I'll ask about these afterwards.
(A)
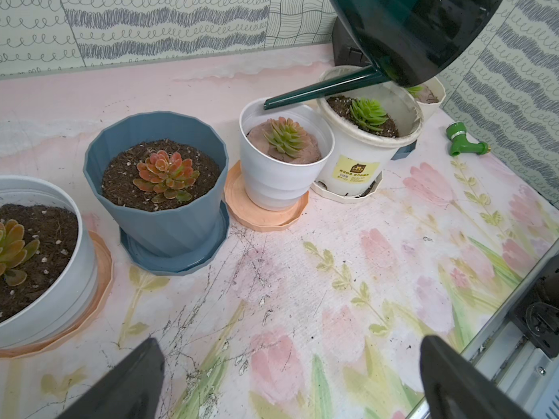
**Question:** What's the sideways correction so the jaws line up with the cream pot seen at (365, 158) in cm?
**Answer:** Just about 10.7 centimetres to the right.

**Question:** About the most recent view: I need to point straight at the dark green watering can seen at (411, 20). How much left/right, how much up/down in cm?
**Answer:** 12.0 centimetres to the right and 11.6 centimetres up in the end effector's frame.

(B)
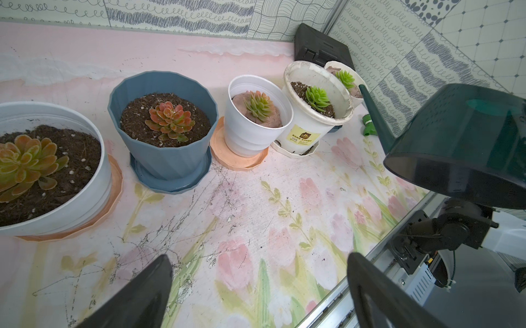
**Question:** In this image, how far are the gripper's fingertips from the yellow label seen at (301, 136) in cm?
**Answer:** 33.9 centimetres away.

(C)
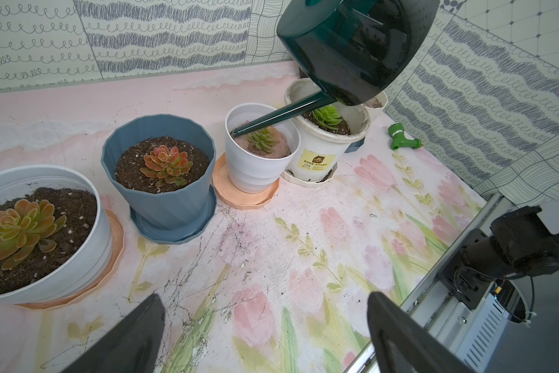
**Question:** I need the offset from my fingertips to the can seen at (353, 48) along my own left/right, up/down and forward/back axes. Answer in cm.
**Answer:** The fingertips need to go 9.8 centimetres to the right, 10.7 centimetres up and 21.1 centimetres forward.

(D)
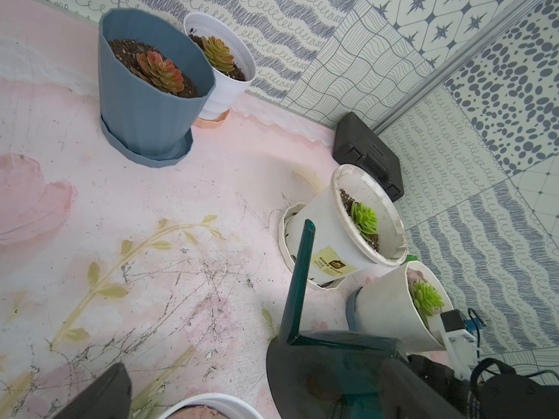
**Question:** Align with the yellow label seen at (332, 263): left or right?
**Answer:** My answer: right.

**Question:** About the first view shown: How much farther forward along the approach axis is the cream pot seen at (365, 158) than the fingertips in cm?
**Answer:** 31.1 centimetres.

